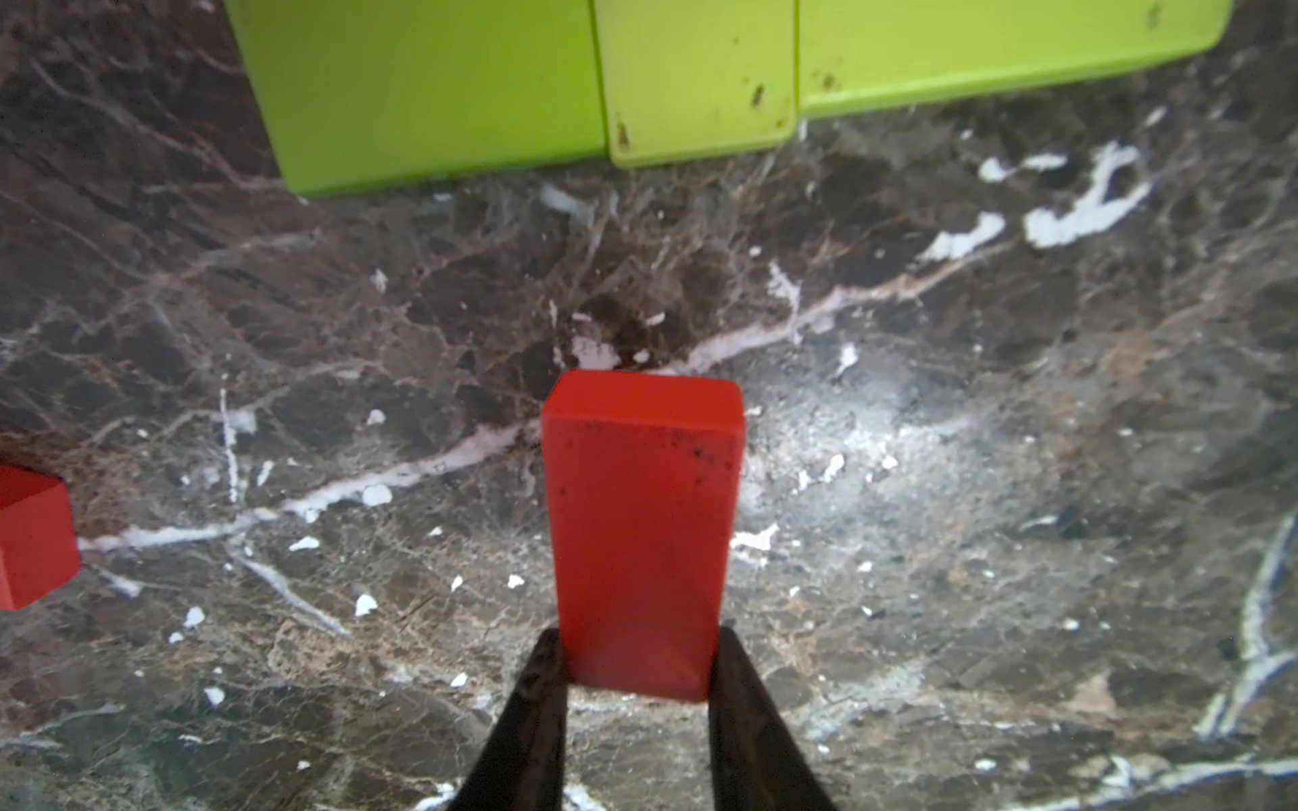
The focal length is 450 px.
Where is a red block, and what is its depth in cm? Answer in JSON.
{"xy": [642, 437], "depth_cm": 6.4}
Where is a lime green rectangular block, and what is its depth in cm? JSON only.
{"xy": [696, 60], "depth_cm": 6.9}
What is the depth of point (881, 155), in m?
0.085
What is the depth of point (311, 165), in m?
0.078
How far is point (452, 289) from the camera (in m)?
0.098
